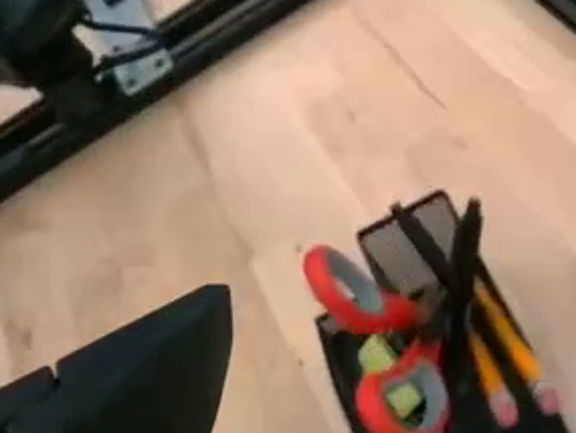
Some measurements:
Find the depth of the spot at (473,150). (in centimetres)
45.6cm
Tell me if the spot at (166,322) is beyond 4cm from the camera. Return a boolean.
true
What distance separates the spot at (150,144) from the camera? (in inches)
23.4in
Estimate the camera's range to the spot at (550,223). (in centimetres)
40.6cm
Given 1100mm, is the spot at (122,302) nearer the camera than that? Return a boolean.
true
